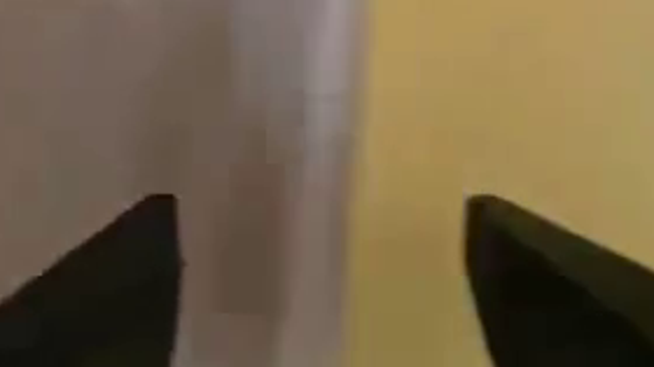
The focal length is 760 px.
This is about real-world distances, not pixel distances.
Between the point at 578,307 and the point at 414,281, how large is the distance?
5.0cm

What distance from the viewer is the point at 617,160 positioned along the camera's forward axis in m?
0.134

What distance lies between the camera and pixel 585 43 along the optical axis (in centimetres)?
12.9

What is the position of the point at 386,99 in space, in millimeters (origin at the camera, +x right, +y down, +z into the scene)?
(9, -14, 122)

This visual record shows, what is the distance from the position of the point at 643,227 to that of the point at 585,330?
66mm

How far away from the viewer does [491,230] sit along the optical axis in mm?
100

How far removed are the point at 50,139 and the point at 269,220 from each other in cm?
3.6

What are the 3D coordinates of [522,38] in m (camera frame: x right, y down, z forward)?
(0.032, -0.024, 0.126)

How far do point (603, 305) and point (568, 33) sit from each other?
6.5 centimetres

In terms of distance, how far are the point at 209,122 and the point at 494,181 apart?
0.049 meters

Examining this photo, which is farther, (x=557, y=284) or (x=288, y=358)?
(x=288, y=358)

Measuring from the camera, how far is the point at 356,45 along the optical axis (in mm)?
119

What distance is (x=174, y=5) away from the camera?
0.111 m

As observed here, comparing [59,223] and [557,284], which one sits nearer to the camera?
[557,284]

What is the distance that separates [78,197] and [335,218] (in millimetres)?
40

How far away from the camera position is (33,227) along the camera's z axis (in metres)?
0.111

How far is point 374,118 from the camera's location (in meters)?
0.122

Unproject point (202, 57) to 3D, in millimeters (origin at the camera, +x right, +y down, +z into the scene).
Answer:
(-19, -19, 114)

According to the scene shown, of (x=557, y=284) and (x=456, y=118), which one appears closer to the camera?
(x=557, y=284)

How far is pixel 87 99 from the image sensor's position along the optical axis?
0.110 metres

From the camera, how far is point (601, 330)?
0.251ft
